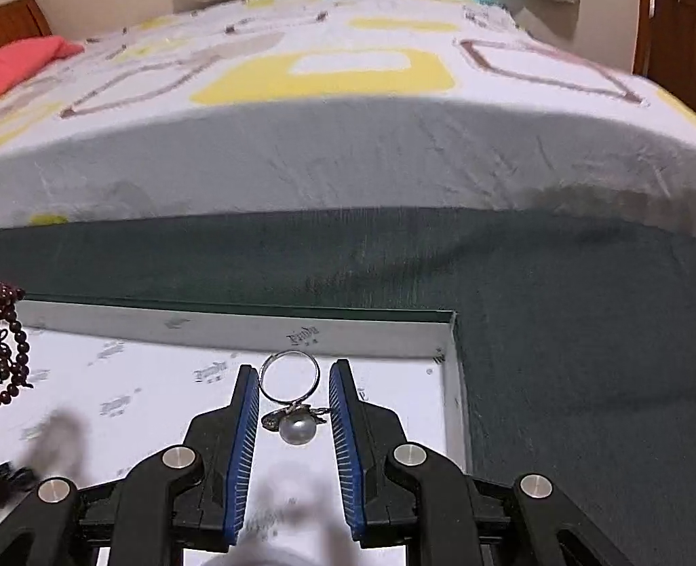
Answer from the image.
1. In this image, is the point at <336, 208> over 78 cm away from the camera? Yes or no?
No
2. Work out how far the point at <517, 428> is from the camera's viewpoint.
19.0 cm
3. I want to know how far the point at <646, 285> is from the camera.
26.5 cm
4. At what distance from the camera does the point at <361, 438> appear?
8.5 cm
